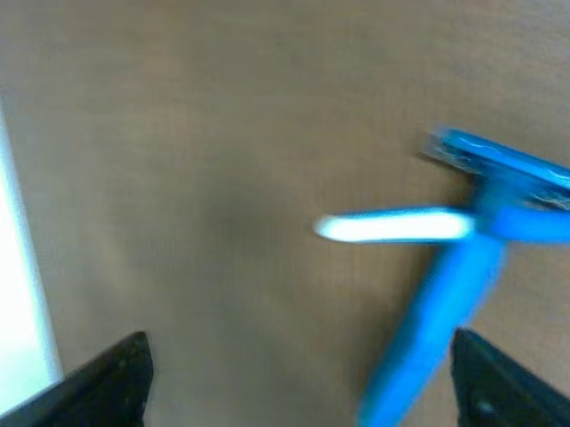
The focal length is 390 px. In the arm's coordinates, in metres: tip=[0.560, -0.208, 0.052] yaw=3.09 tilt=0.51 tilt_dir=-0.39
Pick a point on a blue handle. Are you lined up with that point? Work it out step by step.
Blue handle: pixel (453, 292)
Going straight down, the gripper lands at: (364, 269)
Gap right in the picture ≈ 0.032 m
Gap up in the picture ≈ 0.003 m
Picture right, in the arm's axes = (cos(yaw), sin(yaw)) = (cos(3.09), sin(3.09)) = (-0.999, 0.052)
Picture up, in the arm's axes = (-sin(yaw), cos(yaw)) = (-0.052, -0.999)
Move = gap right × picture right + gap up × picture up = 0.032 × (-0.999, 0.052) + 0.003 × (-0.052, -0.999) = (-0.032, -0.001) m
Target = tip + move = (0.560, -0.208) + (-0.032, -0.001) = (0.528, -0.209) m
Distance to move = √((-0.032)² + (-0.001)²) = 0.032 m
Lined up (within 0.02 m)? 0.032 ≥ 0.02, so no
